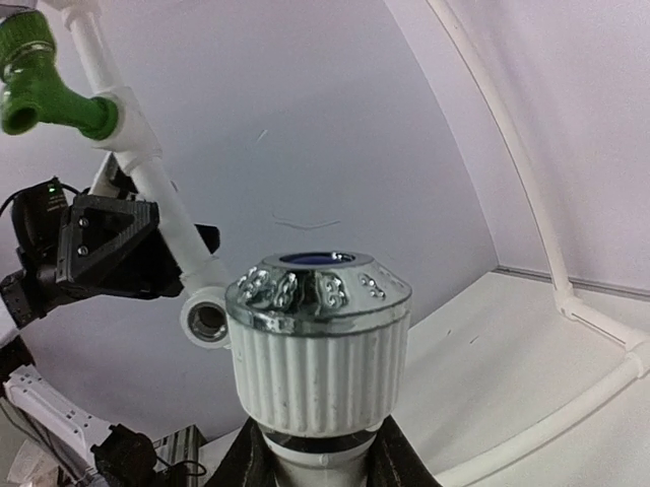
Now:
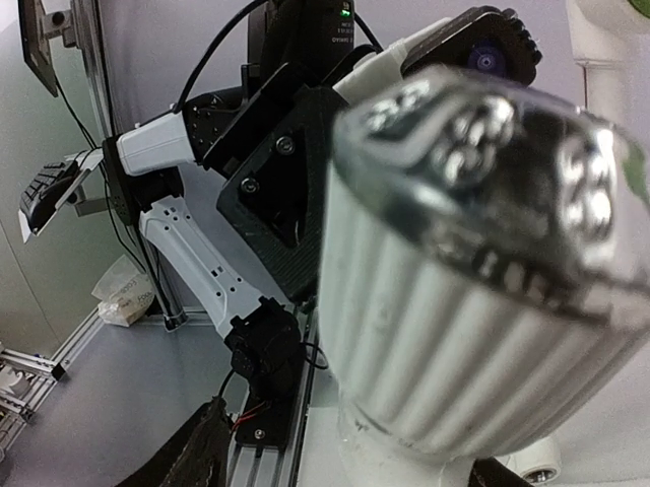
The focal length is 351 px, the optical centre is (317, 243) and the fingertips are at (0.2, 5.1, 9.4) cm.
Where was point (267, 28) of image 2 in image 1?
[13, 217]
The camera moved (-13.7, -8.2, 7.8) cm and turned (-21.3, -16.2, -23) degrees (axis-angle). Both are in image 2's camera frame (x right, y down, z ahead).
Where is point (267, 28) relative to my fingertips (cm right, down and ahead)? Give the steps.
Same point in image 1: (13, 217)
Lens distortion: too large to triangulate
Depth by eye ≈ 19.3 cm
Right of the camera ≈ -3.2 cm
Down from the camera ≈ -13.7 cm
From the fingertips = (right, down, depth) − fingertips = (-3.2, -13.7, 19.3) − (0.2, 5.1, 9.4) = (-3.4, -18.8, 9.9) cm
Would closing now pinch that exact spot? no
